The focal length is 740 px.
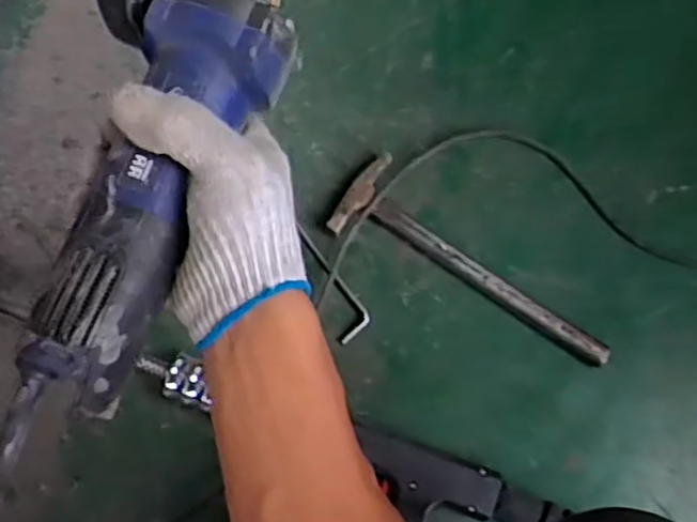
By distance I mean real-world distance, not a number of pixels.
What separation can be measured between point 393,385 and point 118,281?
41.8 centimetres

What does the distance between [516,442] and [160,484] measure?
1.098 feet

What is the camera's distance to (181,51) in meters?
0.372

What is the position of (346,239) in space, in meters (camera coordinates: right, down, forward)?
(-0.002, -0.022, 0.732)

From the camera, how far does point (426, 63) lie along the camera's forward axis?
793mm

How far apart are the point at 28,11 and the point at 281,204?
1.940 feet

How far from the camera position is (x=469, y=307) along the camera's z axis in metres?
0.728

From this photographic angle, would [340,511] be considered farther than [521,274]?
No

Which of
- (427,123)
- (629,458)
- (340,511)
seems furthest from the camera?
(427,123)

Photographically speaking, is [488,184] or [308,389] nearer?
[308,389]

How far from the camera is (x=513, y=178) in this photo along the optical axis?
735 mm

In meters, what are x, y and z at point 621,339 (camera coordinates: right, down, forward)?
(0.282, 0.081, 0.768)

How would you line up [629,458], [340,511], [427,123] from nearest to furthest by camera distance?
1. [340,511]
2. [629,458]
3. [427,123]

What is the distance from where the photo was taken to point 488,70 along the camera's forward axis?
0.770 m

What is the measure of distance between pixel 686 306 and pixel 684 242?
0.082 m

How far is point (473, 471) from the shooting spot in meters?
0.651

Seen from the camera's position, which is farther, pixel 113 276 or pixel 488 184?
pixel 488 184

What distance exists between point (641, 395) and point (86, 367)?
526 mm

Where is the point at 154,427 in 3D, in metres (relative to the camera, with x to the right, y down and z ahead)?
(-0.179, 0.154, 0.687)

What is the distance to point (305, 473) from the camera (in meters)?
0.349

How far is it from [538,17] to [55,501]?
2.238ft

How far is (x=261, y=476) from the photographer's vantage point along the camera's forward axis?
353mm

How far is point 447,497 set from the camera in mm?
645
